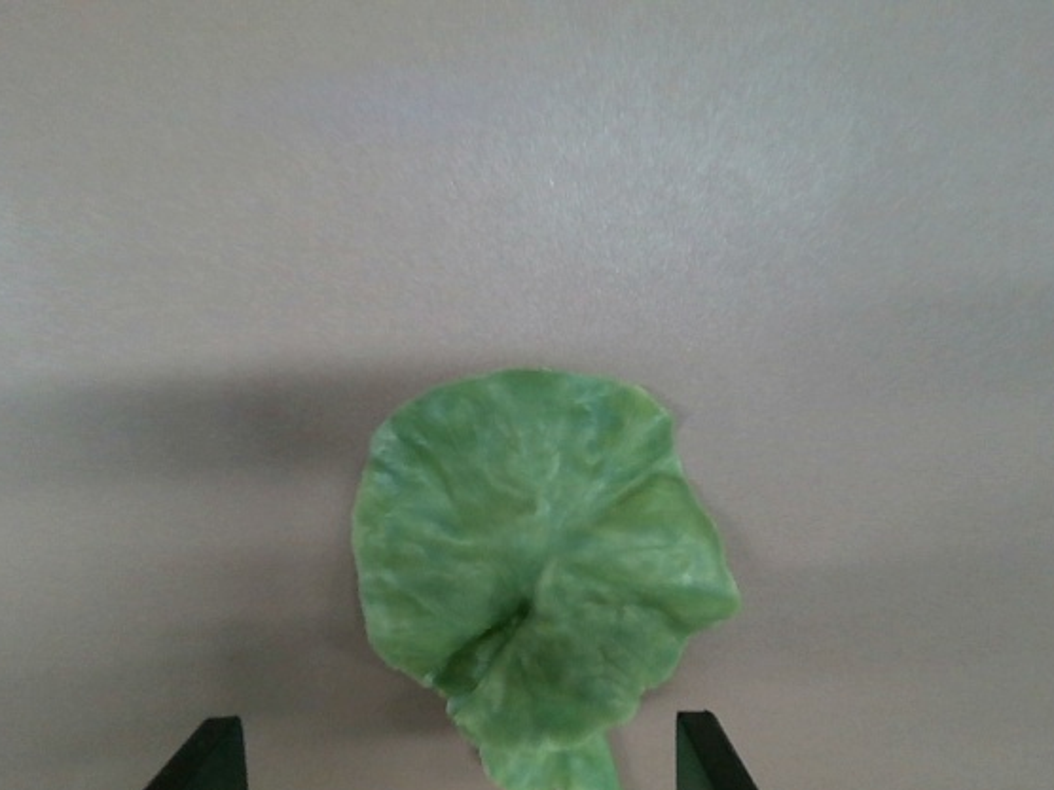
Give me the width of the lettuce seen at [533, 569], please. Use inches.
4.3 inches
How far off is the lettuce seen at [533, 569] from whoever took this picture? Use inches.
8.4 inches
